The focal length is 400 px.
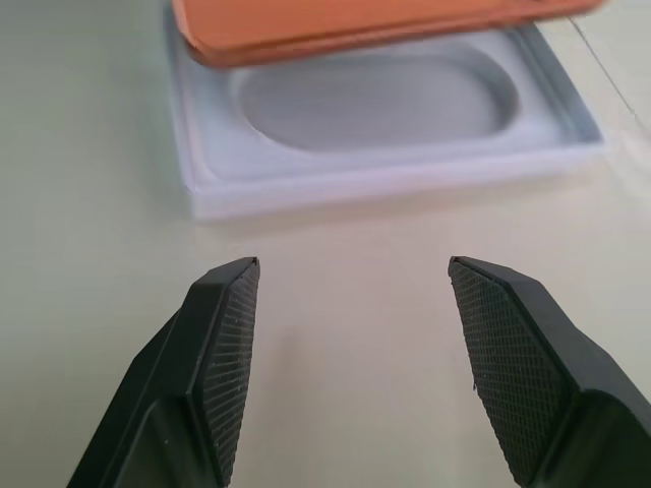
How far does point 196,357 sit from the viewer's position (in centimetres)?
6.2

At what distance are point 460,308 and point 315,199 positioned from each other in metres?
0.079

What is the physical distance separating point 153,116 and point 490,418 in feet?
0.518

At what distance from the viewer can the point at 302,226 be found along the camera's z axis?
0.154m

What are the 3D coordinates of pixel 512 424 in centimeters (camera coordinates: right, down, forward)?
(3.4, 3.2, 7.1)

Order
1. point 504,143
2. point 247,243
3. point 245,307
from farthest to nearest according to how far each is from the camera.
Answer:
point 504,143 > point 247,243 > point 245,307

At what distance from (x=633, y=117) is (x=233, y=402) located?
0.267 meters

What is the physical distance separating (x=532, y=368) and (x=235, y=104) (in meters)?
0.151

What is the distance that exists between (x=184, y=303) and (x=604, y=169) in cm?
22.6

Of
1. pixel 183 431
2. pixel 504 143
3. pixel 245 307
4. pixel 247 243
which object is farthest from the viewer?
pixel 504 143

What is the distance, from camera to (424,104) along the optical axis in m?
0.199

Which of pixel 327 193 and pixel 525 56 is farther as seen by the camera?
pixel 525 56

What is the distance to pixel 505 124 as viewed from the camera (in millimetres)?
203

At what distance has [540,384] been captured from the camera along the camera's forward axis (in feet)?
0.205

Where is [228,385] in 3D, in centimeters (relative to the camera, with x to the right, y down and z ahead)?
(-1.6, 2.5, 7.0)

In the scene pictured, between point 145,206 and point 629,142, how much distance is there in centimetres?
24.8

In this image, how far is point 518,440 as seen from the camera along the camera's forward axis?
69mm

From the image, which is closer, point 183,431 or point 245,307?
point 183,431

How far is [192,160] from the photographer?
0.509 ft

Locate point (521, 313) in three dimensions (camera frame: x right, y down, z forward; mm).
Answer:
(35, 12, 69)

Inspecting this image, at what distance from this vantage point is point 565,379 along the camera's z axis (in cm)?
5.8

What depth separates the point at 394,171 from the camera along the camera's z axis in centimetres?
17.3
